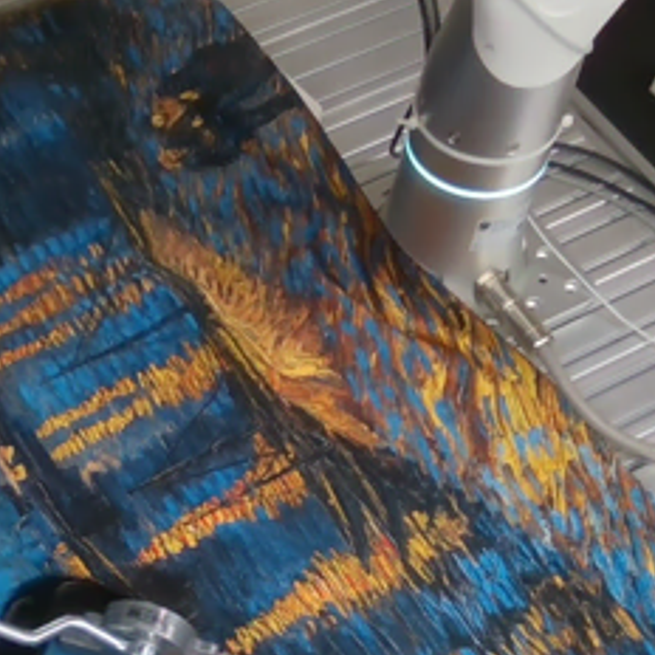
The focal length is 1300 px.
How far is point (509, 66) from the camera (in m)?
0.983
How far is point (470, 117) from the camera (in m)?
1.039
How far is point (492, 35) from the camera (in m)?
0.958
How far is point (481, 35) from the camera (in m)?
0.968
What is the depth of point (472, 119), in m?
1.039
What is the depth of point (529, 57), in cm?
97.4
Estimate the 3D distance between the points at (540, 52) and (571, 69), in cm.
4.6
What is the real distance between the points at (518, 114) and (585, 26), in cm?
9.0
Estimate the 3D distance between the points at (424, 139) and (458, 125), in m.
0.048
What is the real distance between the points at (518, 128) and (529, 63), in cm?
6.8
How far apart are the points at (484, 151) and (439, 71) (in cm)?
7.4
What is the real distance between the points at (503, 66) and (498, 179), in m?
0.123
